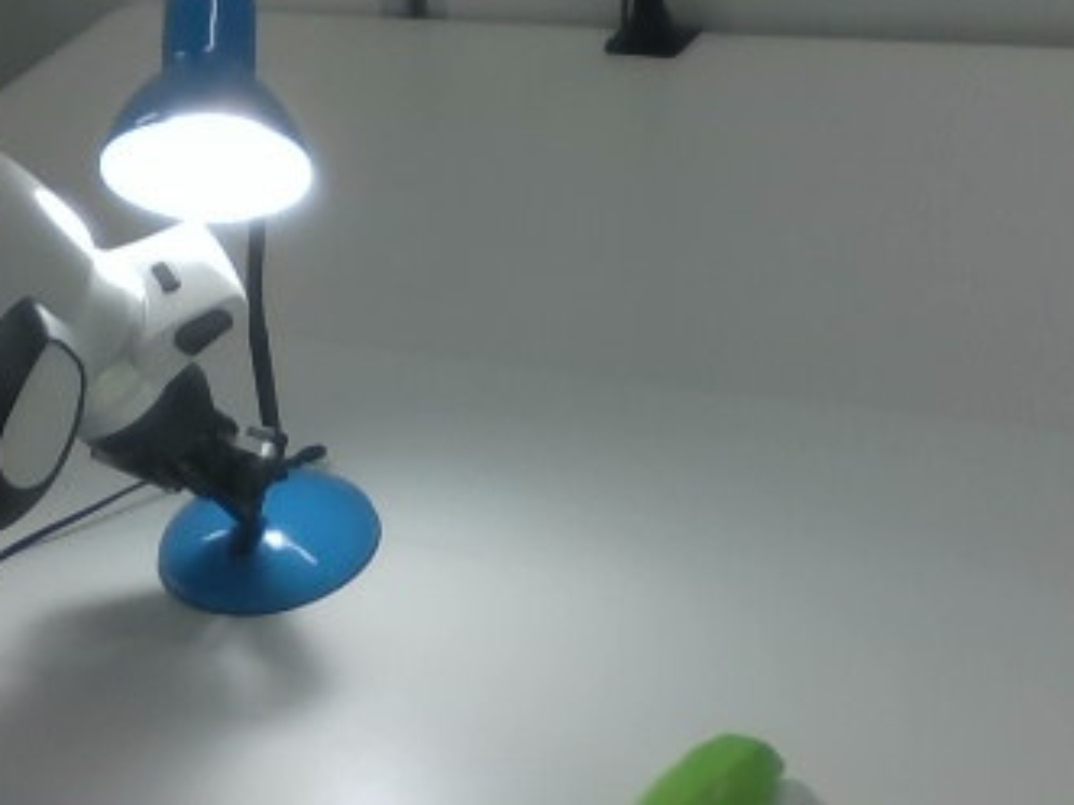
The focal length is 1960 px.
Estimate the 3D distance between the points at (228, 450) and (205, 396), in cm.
3.6
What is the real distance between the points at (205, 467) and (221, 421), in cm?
3.7
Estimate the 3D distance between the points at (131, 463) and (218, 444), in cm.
5.0
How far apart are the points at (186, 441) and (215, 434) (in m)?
0.023
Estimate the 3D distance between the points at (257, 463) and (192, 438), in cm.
4.6
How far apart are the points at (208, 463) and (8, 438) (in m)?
0.228
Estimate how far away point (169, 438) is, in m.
1.055
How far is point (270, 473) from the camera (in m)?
1.094
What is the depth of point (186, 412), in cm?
105.6
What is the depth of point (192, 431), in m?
1.065
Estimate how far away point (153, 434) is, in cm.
104.6
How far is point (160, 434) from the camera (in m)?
1.049
